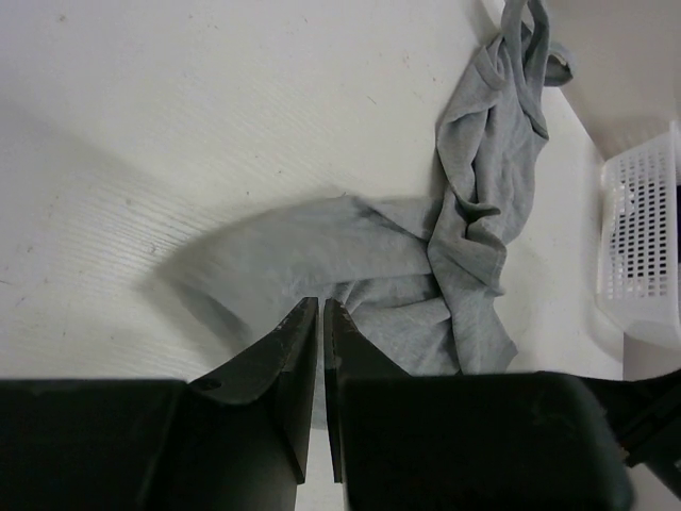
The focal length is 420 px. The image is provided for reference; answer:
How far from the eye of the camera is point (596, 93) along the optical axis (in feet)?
2.091

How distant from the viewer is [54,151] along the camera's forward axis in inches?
7.19

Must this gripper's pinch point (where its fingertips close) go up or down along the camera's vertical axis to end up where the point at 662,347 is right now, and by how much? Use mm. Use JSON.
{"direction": "down", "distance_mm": 138}

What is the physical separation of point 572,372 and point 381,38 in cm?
50.1

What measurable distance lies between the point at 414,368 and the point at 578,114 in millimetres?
571

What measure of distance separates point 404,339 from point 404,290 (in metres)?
0.037

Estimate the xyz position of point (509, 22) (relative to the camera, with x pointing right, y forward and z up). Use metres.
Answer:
(0.196, 0.455, 0.264)

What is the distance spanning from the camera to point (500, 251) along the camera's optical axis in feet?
1.183

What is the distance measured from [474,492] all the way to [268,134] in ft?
0.835

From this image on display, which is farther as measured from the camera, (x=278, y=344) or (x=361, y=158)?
(x=361, y=158)

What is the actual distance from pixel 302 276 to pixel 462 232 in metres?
0.167

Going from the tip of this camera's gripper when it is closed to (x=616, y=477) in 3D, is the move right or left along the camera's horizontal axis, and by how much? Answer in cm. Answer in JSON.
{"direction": "right", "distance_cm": 2.5}

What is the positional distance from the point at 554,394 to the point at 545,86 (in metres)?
0.638

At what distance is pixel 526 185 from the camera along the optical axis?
49.6 centimetres

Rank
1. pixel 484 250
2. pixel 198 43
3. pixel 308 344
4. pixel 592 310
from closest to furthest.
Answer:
pixel 308 344, pixel 198 43, pixel 484 250, pixel 592 310

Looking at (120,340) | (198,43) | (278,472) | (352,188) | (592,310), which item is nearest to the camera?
(278,472)

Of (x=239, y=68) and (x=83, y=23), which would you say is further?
(x=239, y=68)

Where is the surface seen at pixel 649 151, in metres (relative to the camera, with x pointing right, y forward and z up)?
(0.509, 0.659, 0.176)

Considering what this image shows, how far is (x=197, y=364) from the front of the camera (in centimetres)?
21.9

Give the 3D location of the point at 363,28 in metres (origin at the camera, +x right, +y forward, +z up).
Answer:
(0.024, 0.324, 0.184)

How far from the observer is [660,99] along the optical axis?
61.9 centimetres

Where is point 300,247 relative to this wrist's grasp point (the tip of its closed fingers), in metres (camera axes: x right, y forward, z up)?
(-0.016, 0.119, 0.026)

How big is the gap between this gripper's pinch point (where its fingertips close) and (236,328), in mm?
102

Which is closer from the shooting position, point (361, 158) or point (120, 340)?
point (120, 340)

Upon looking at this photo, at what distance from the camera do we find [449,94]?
0.402m

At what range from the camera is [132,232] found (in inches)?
7.95

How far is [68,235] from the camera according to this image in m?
0.184
